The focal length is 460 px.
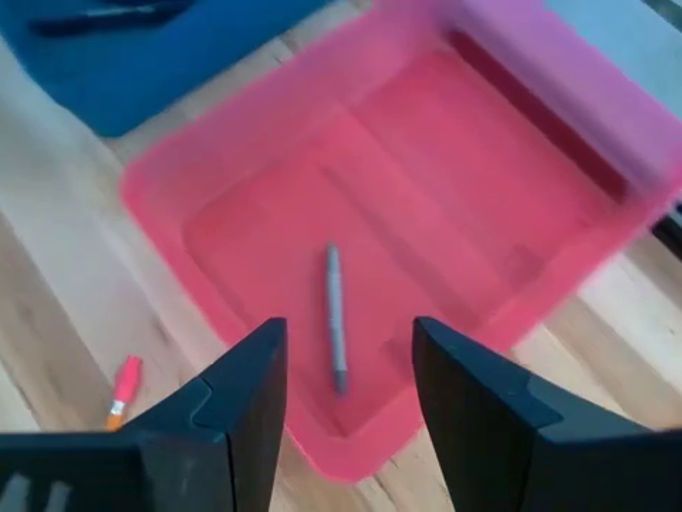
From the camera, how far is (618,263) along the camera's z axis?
298 mm

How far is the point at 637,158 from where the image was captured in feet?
0.915

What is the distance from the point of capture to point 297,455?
0.251 metres

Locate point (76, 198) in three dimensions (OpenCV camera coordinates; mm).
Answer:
(-173, -37, 289)

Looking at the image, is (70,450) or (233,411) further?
(233,411)

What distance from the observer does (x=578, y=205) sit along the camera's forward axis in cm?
30.4

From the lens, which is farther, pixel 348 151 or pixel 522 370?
pixel 348 151

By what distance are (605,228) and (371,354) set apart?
166 mm

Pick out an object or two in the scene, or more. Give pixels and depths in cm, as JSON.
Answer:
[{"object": "grey crayon", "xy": [334, 330], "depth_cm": 26.8}]

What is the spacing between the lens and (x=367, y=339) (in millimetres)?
272

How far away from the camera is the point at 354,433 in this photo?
0.255 m

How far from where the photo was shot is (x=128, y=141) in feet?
0.992

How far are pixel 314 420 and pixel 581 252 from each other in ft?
0.622

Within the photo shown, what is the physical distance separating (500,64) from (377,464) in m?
0.270

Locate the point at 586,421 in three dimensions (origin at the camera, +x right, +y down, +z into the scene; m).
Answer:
(0.032, 0.022, 0.063)

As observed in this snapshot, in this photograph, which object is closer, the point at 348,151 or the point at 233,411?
the point at 233,411

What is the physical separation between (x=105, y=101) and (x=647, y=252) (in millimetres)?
347

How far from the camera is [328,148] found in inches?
11.99
